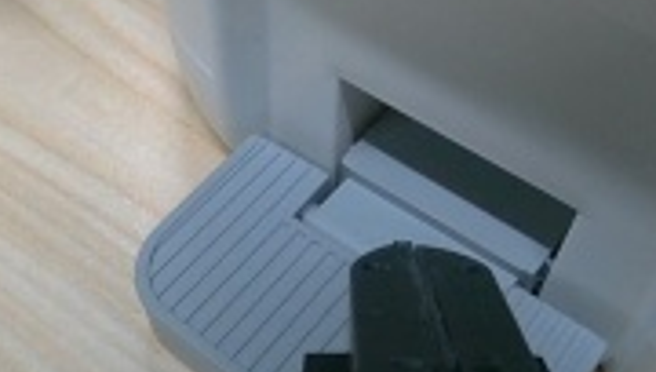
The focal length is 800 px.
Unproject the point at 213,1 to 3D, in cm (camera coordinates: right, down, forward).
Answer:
(-1.6, -2.6, 11.7)

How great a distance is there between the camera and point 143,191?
148 mm

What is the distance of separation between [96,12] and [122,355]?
9.0 cm

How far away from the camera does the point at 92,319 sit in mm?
128

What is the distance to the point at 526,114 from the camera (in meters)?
0.10

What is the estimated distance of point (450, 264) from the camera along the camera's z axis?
98mm

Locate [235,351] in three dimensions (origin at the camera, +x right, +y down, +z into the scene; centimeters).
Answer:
(-1.4, 2.4, 11.4)

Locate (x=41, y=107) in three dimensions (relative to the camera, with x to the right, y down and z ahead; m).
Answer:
(-0.057, -0.015, 0.161)

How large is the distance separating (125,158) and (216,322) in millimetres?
49

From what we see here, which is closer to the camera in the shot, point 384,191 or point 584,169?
point 584,169

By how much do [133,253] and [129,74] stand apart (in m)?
0.05

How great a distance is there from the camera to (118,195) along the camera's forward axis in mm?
147

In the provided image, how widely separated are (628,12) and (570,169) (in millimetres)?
26

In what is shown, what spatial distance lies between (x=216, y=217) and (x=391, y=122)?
1.30 inches

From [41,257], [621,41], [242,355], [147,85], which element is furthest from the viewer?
[147,85]

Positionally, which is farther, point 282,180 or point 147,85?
point 147,85

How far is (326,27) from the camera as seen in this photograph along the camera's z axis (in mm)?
108

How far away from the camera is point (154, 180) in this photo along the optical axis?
0.15m

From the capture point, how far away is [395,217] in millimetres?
130

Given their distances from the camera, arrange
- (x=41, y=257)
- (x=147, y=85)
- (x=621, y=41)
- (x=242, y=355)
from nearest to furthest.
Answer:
(x=621, y=41) → (x=242, y=355) → (x=41, y=257) → (x=147, y=85)

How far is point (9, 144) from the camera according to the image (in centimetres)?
15.4

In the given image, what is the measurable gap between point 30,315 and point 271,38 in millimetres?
59

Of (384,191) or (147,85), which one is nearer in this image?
(384,191)
